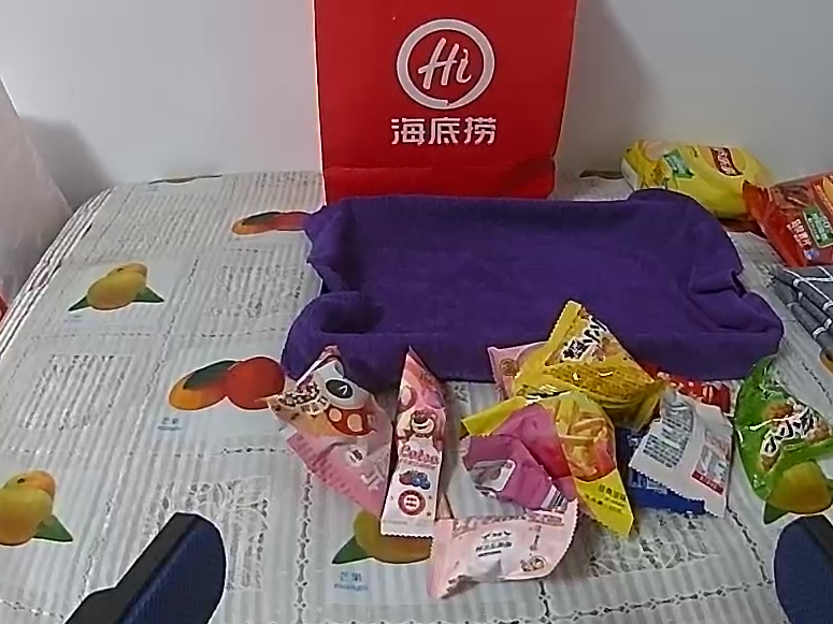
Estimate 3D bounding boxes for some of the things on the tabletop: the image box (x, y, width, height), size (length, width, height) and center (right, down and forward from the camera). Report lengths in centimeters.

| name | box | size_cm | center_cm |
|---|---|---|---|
| pink snack package | [428, 426, 150, 172] | [7.3, 6.9, 4.5] | [4.3, 10.4, 31.8] |
| pink snack package | [485, 405, 90, 90] | [4.3, 1.7, 5.8] | [6.2, 8.0, 34.1] |
| pink snack package | [268, 346, 124, 165] | [5.8, 4.5, 6.4] | [-3.9, 6.8, 35.3] |
| pink snack package | [379, 349, 68, 188] | [10.8, 3.2, 2.5] | [0.1, 7.7, 37.3] |

